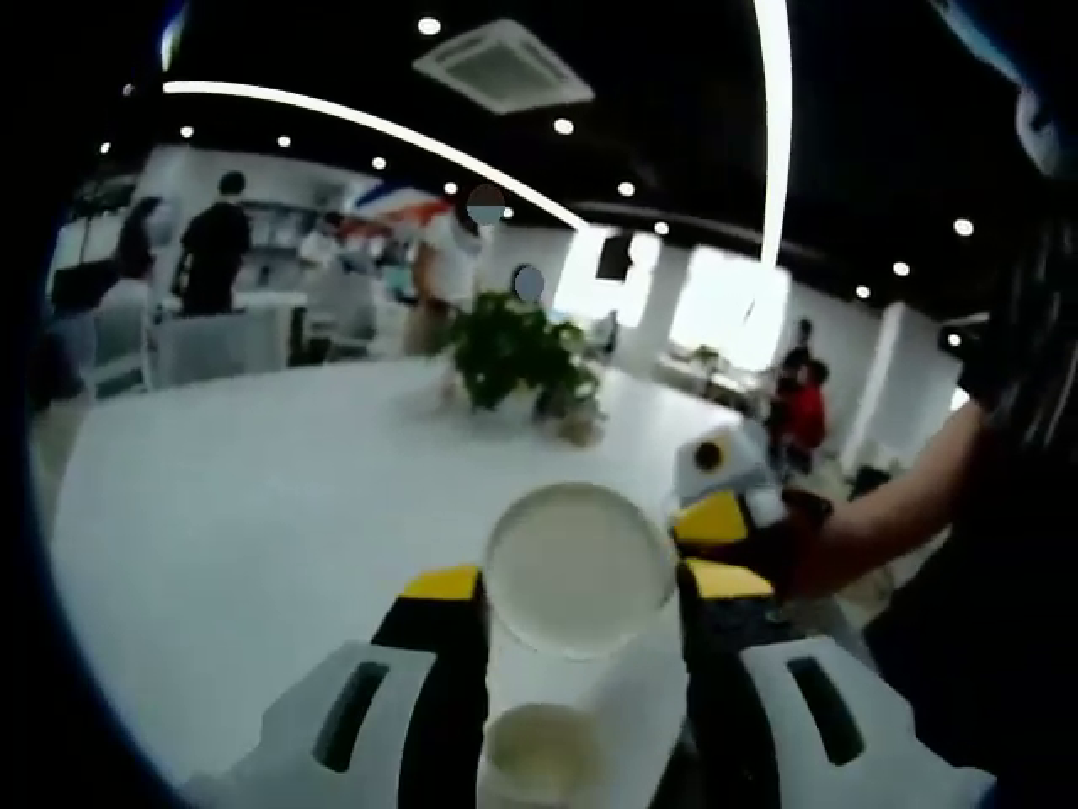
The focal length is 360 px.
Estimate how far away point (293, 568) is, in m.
0.30
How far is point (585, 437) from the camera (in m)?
0.89
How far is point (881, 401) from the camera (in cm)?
347.8
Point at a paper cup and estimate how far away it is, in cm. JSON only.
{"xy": [578, 565], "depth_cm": 10.7}
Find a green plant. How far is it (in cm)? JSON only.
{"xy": [507, 349], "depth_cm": 73.0}
